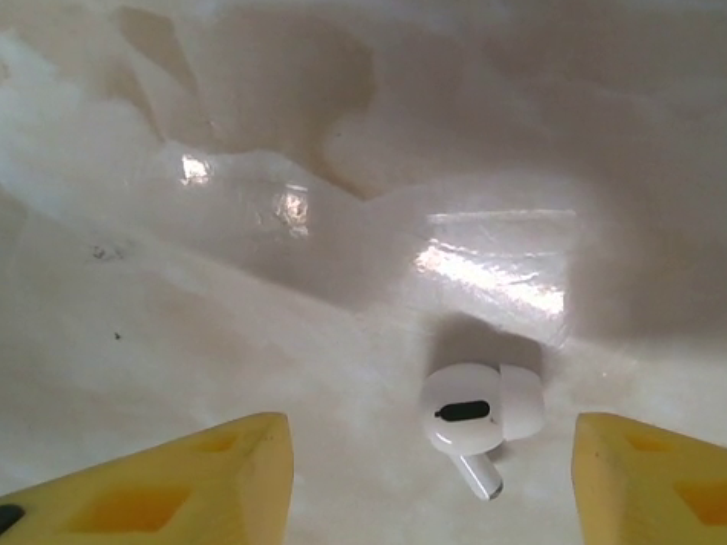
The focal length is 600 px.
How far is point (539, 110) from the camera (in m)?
0.09
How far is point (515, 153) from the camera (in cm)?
9.1
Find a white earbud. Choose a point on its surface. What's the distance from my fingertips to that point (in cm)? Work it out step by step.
Where the fingertips would meet: pixel (432, 442), depth: about 9.3 cm
White earbud: pixel (478, 406), depth: about 10.0 cm
Forward = object depth - fingertip depth = 10.0 - 9.3 = 0.7 cm
Right of the fingertips: about 0.8 cm
Down from the fingertips: about -0.3 cm
Distance = sqrt(forward^2 + right^2 + down^2) = sqrt(0.7^2 + 0.8^2 + (-0.3)^2) = 1.1 cm
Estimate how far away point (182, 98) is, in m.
0.09
